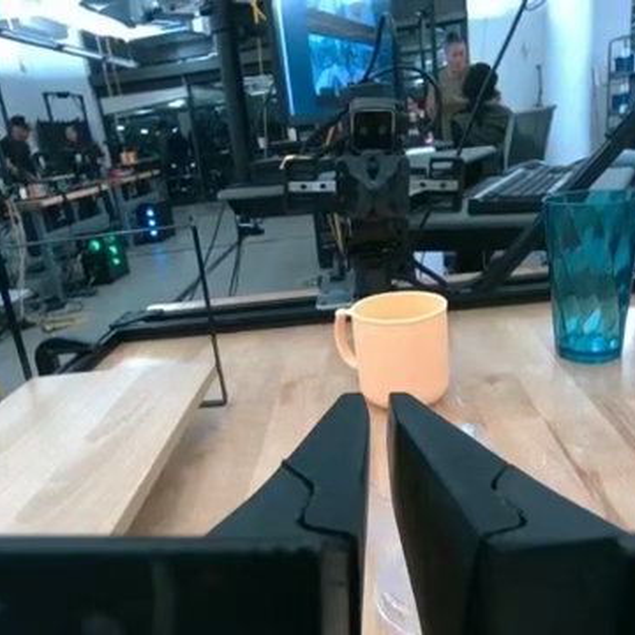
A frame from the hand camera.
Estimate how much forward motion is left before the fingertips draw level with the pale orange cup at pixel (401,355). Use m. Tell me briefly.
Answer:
0.346m forward.
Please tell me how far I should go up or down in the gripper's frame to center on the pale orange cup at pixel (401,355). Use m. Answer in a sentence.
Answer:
It's 0.134m down.
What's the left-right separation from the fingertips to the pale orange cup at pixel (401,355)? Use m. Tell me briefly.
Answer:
0.052m right.
